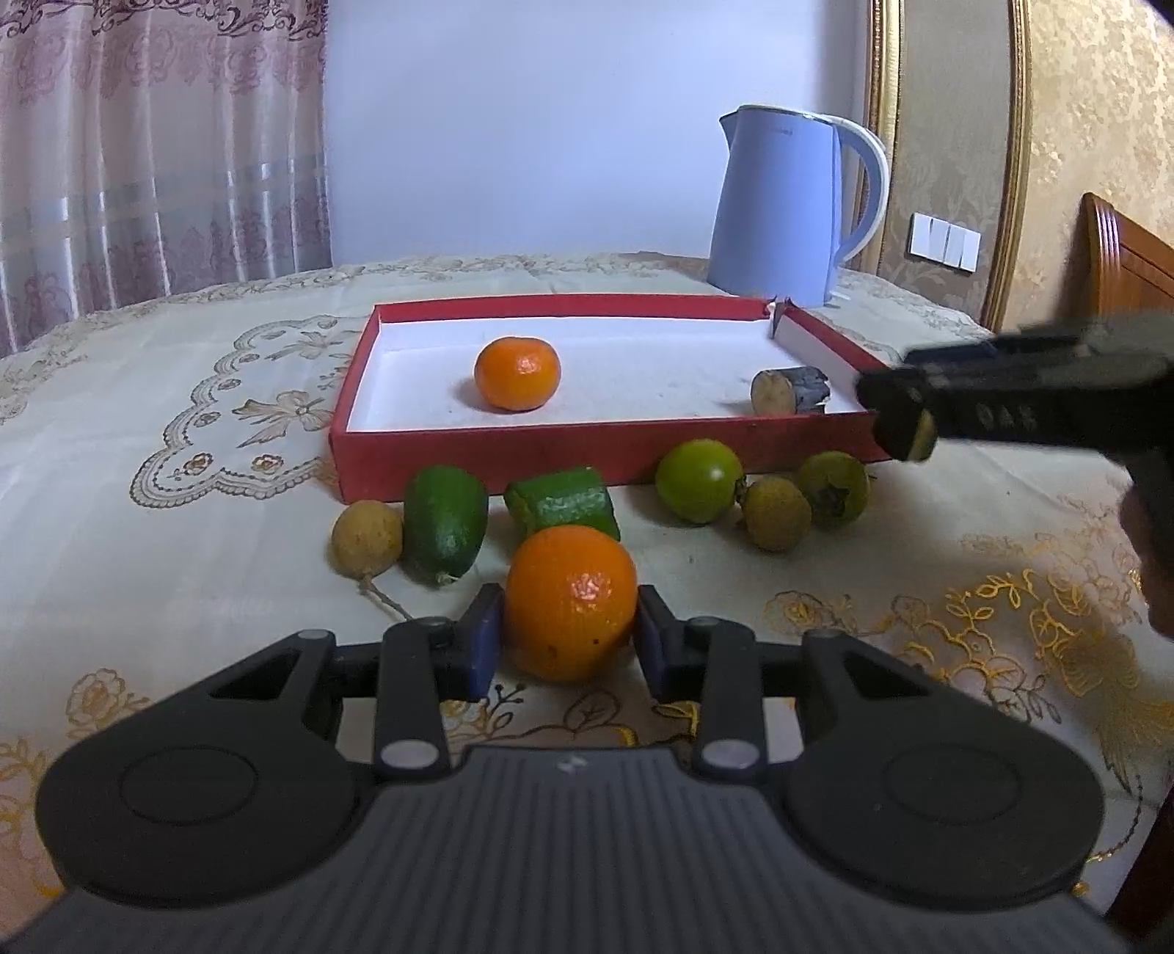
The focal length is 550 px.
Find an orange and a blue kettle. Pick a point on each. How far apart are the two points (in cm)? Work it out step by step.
Orange: at (571, 611), depth ≈ 12.5 cm
Blue kettle: at (786, 213), depth ≈ 52.1 cm
Offset in the image plane ≈ 38.7 cm
Depth offset = 52.1 − 12.5 = 39.6 cm
Straight-line distance = √(offset in the image plane² + depth offset²) = √(38.7² + 39.6²) = 55.4 cm
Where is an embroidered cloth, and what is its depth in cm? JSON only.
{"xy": [184, 441], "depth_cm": 25.3}
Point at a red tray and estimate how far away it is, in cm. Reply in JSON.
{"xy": [558, 448], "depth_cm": 21.8}
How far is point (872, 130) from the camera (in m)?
0.801
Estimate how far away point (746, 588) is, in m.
0.186
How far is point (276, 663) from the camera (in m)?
0.081
